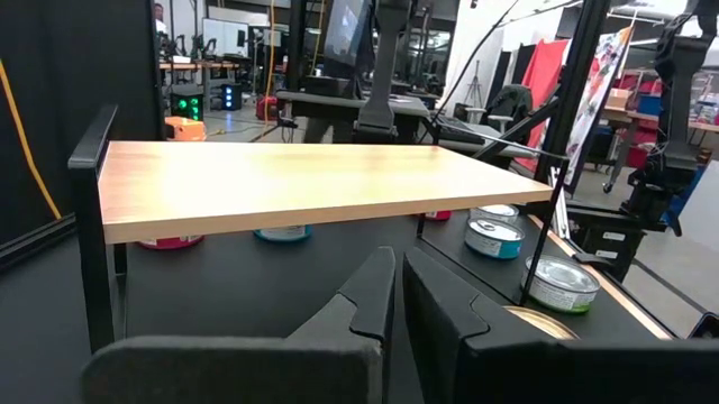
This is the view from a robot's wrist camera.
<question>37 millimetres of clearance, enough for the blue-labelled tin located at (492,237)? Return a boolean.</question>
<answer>False</answer>
